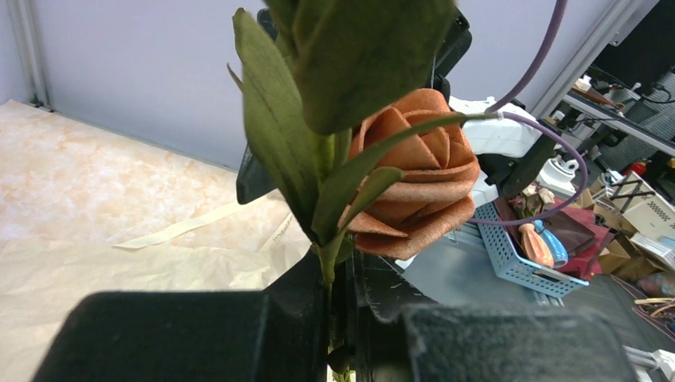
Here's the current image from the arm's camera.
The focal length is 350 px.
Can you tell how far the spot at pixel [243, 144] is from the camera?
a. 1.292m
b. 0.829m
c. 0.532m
b. 0.829m

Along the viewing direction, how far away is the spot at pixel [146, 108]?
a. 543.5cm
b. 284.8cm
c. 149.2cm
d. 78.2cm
d. 78.2cm

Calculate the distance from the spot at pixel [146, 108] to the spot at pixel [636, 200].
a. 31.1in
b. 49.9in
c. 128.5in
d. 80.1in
c. 128.5in

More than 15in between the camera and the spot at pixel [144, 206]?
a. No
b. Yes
b. Yes

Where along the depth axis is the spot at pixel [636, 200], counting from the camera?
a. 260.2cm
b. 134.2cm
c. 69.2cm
a. 260.2cm

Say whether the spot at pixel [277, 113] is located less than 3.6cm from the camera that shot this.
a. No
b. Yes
a. No

